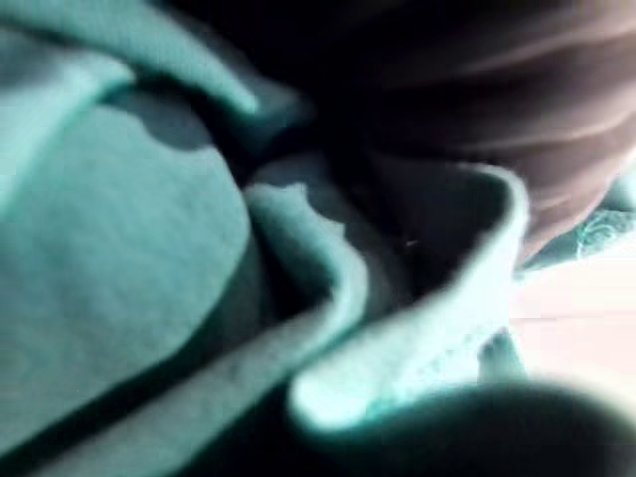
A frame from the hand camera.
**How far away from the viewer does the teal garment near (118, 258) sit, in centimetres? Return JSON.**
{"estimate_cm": 4.1}

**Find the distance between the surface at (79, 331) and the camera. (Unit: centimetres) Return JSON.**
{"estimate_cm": 3.8}

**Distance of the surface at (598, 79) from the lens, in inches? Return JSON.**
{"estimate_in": 2.0}

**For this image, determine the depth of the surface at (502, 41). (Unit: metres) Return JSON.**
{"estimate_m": 0.047}

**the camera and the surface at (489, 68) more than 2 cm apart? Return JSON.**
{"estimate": true}

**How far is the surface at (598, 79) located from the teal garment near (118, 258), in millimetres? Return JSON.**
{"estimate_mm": 82}

